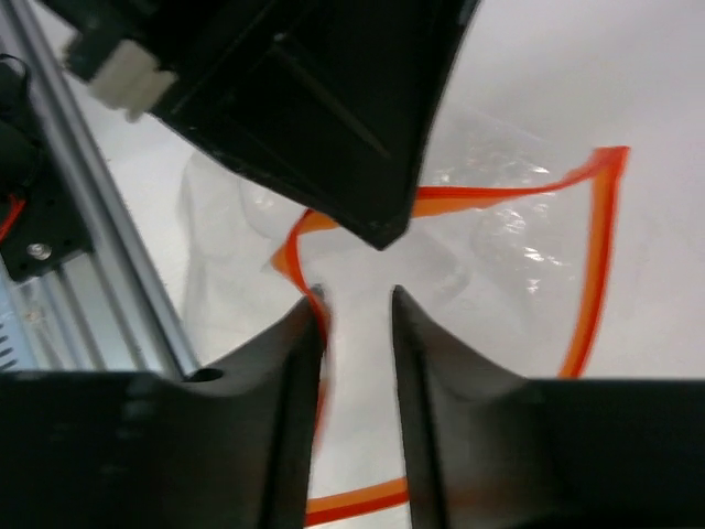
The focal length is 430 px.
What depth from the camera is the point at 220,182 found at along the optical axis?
375mm

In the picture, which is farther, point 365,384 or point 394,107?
point 365,384

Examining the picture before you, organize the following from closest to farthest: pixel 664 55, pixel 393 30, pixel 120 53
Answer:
pixel 120 53
pixel 393 30
pixel 664 55

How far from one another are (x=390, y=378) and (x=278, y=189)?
0.252 meters

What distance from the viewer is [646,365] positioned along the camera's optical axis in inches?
12.86

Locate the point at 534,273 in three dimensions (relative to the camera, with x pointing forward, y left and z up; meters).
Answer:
(0.348, -0.150, -0.022)

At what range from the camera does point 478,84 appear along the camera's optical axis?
1.289 ft

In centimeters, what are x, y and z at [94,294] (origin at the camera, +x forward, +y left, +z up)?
(35.4, 21.9, -4.0)

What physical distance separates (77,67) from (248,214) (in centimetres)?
31.1

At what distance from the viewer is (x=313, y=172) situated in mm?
114

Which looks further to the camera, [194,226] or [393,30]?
[194,226]

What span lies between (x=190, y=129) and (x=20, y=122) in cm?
42.4

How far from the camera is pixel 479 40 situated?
0.404 metres

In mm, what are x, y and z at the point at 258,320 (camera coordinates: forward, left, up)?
(344, 78, -58)

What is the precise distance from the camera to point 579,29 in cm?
40.5

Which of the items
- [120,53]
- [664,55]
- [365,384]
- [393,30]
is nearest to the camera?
[120,53]

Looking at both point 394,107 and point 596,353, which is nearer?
point 394,107

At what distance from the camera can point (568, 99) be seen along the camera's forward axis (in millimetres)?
387

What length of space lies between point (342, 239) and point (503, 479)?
317mm

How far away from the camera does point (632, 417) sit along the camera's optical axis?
0.037 m

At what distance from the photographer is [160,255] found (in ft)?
1.183

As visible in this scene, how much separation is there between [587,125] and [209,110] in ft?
1.278
